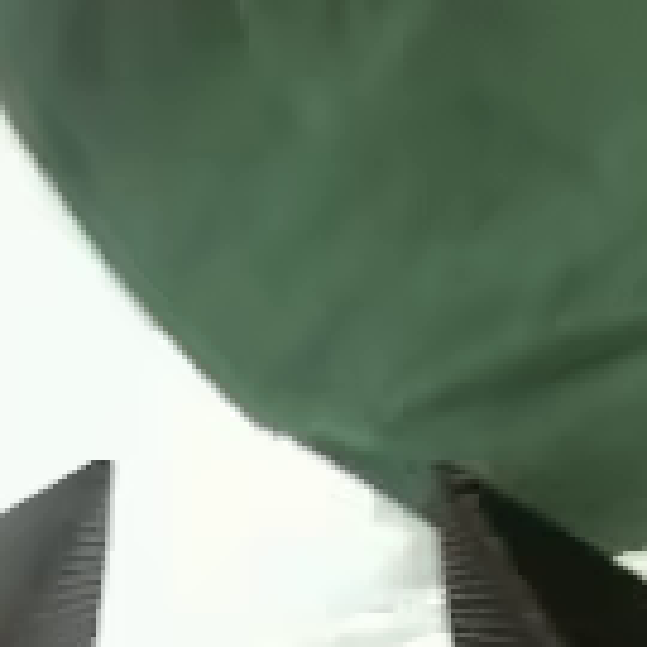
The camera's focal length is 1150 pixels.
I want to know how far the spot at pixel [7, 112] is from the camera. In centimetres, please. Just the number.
27.7
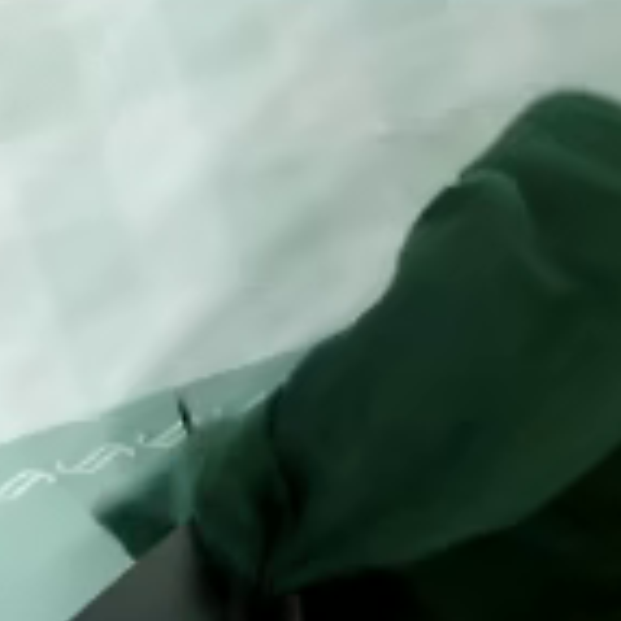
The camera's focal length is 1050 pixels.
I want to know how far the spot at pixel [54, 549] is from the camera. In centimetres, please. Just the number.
42.9
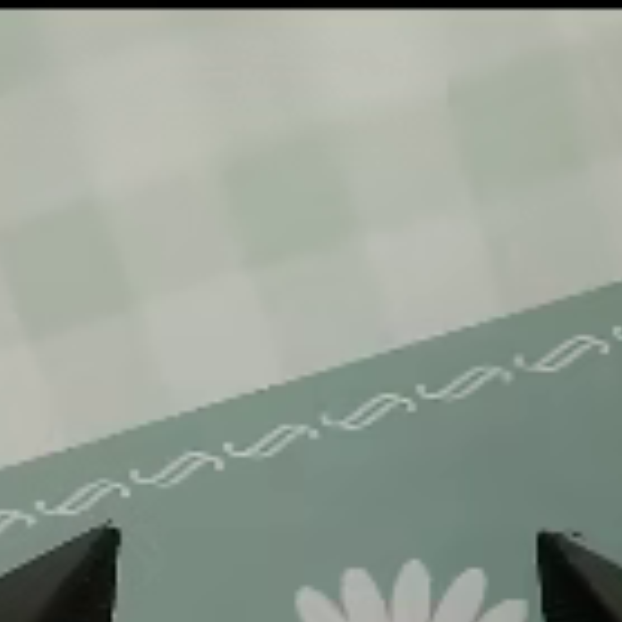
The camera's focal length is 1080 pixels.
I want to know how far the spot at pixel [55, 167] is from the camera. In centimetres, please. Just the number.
35.5
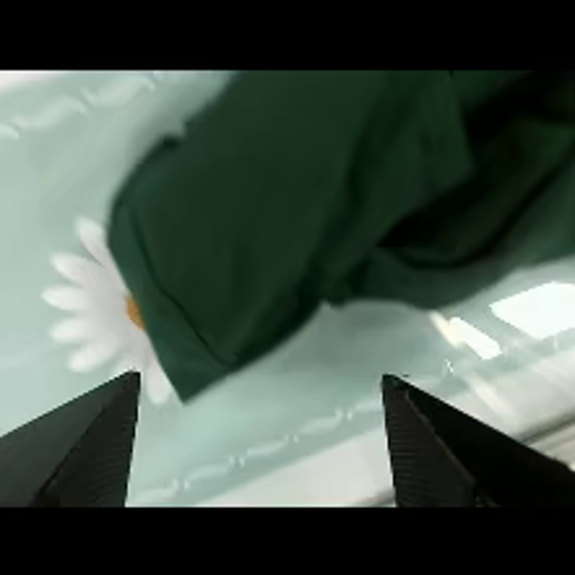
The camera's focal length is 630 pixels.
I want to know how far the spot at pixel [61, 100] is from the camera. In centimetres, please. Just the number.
30.0
